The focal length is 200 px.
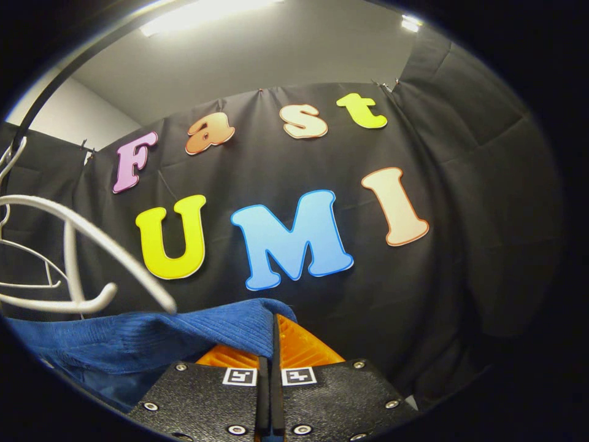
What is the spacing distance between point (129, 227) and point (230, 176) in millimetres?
495

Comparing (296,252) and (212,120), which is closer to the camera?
(296,252)

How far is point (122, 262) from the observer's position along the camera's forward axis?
0.55 m

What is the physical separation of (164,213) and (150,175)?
9.41 inches

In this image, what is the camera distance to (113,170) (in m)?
0.66

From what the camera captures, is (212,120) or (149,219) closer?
(149,219)

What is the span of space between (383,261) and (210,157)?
0.75 metres

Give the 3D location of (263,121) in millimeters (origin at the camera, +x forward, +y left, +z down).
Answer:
(722, 116, -475)

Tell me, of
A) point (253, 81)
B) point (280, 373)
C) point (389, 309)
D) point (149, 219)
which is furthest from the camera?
point (253, 81)

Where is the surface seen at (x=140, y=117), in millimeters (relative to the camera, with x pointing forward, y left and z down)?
(1729, 2049, -1683)

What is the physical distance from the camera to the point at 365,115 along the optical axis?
723 mm

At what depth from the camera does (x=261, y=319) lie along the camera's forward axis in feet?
0.38

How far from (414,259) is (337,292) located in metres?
0.29

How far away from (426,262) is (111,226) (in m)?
1.28

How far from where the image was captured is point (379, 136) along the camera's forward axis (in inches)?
27.26

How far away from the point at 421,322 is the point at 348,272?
37.1cm

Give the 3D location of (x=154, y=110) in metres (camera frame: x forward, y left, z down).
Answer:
(1.733, 1.785, -1.720)

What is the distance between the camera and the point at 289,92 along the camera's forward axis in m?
0.77

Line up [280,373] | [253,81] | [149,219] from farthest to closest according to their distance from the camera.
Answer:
[253,81] > [149,219] > [280,373]

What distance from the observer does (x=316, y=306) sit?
21.83 inches

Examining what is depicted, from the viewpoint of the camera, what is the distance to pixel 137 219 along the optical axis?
2.007 ft

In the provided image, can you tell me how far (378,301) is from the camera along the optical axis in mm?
545
